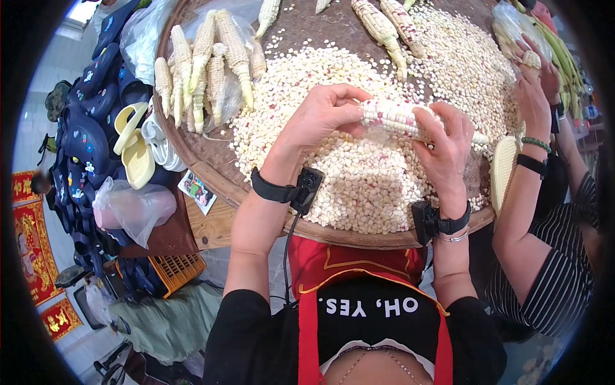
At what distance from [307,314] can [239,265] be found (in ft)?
0.378

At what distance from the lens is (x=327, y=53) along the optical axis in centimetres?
31.5

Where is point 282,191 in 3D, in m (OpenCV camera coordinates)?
(-0.039, 0.003, 0.250)

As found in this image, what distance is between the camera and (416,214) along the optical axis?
0.281m

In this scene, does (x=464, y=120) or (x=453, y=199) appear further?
(x=453, y=199)

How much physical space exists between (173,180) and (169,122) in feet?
0.662

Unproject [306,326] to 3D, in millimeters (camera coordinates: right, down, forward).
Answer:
(-7, 156, 185)

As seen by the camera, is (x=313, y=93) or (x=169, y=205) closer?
(x=313, y=93)

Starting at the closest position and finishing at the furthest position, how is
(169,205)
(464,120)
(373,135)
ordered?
(464,120), (373,135), (169,205)

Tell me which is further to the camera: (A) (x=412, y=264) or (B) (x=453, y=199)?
(A) (x=412, y=264)

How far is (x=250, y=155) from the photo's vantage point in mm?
358

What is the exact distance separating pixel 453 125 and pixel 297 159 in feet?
0.643

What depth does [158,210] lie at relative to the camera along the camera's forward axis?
0.347 m

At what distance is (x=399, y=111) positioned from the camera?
0.206m

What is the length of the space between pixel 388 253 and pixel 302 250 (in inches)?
8.00

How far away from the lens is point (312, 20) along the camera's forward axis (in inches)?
12.74

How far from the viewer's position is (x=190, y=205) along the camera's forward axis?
43.7 centimetres

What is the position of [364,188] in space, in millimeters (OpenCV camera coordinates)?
(86, -2, 319)

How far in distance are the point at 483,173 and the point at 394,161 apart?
231 millimetres

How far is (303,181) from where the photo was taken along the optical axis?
0.911ft

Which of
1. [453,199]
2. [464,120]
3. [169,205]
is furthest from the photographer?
[169,205]

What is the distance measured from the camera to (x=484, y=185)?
0.305 metres

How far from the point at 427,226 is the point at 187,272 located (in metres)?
1.226
